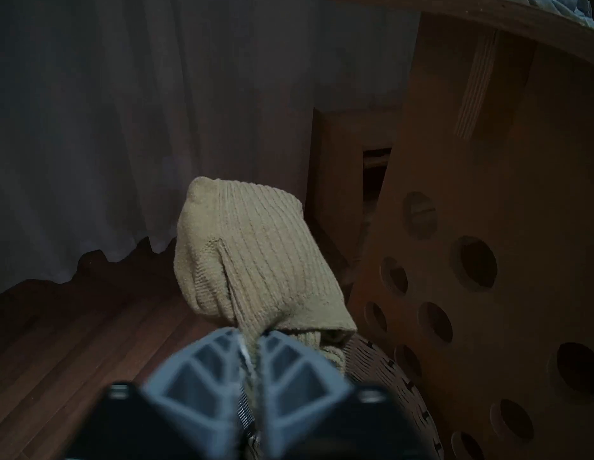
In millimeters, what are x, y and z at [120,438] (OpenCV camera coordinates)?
(-38, 46, 57)

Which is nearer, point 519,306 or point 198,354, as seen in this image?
point 198,354

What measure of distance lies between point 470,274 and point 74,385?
858 mm

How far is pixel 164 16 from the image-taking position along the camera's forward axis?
64.5 cm

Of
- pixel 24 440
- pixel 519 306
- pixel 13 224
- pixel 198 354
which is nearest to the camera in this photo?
pixel 198 354

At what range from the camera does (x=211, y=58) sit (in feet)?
2.48

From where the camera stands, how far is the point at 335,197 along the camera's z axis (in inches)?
41.47

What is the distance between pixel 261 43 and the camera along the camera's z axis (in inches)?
31.72

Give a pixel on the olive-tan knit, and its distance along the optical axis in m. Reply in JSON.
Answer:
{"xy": [248, 256], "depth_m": 0.131}

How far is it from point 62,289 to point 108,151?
0.48 metres

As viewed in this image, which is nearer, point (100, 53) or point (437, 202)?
point (437, 202)

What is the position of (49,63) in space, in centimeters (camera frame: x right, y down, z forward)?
(-57.6, -40.7, 60.2)

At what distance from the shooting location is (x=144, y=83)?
72.8 cm

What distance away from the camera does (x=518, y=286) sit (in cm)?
26.8

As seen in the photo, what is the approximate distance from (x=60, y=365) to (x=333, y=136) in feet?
3.34

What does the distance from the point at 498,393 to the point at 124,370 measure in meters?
0.77

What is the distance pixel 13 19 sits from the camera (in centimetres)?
50.6

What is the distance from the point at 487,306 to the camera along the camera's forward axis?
11.96 inches
